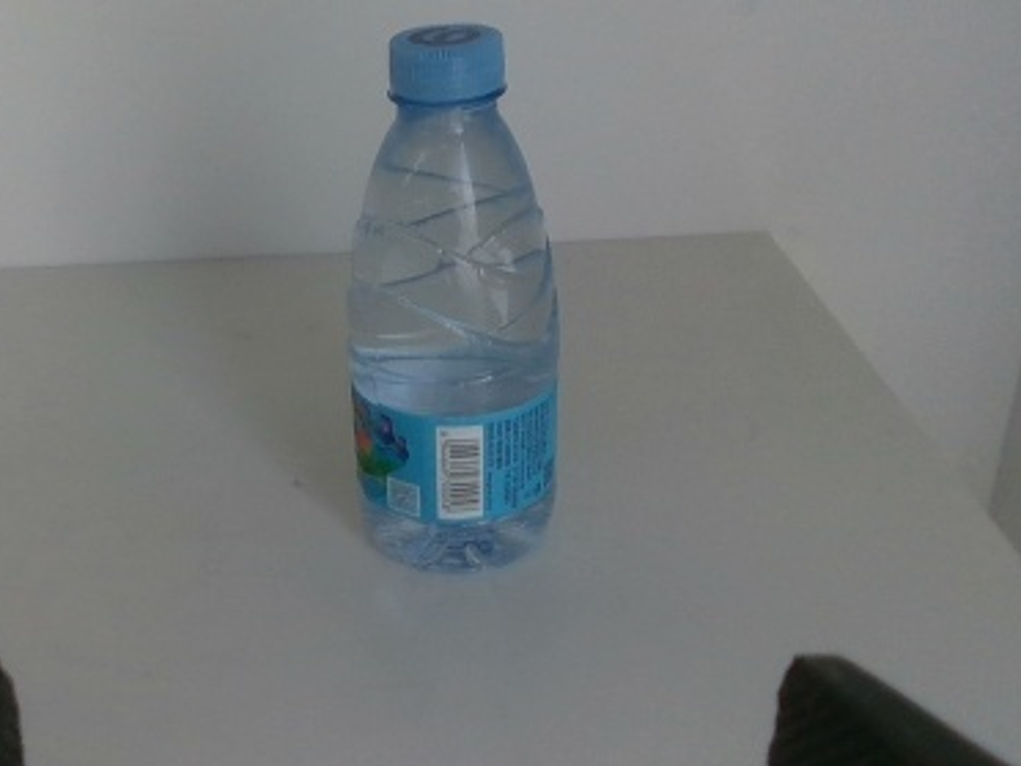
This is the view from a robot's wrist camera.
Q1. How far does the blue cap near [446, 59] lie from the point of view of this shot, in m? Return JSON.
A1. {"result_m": 0.322}

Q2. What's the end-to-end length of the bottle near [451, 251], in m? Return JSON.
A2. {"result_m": 0.167}

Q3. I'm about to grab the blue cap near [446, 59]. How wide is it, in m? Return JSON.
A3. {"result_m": 0.030}

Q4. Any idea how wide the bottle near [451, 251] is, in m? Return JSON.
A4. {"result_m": 0.061}

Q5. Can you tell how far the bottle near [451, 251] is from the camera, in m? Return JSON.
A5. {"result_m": 0.350}

